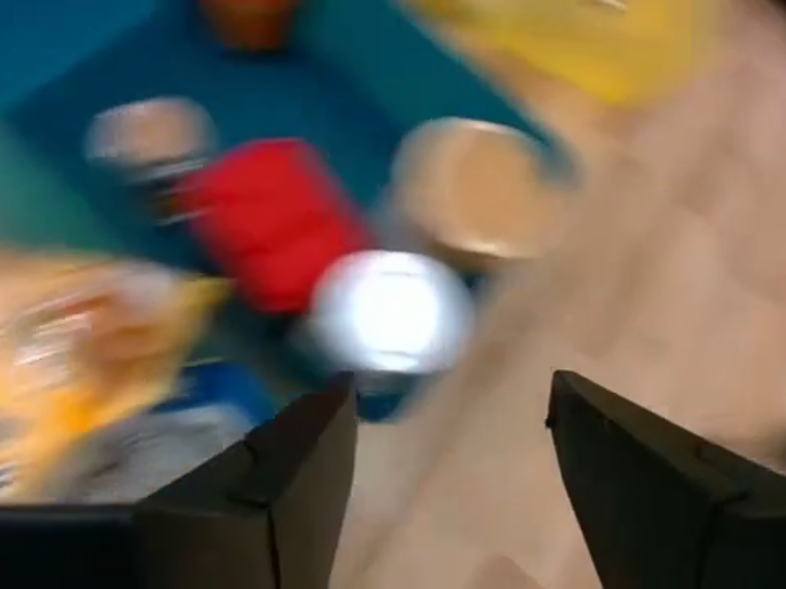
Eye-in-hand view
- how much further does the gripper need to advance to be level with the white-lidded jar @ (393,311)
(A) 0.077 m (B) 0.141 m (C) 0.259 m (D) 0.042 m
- A
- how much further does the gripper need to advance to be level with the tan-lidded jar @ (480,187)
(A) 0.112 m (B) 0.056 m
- A
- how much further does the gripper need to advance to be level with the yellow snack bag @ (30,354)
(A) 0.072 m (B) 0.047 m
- B
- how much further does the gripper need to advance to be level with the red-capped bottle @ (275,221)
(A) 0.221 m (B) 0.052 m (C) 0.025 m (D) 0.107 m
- D
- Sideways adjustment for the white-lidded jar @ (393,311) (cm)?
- 1.6 cm to the left
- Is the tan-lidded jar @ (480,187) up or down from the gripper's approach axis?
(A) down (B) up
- B
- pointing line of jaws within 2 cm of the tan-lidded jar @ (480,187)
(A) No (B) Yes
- A
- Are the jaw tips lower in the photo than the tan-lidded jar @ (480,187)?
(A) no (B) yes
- B
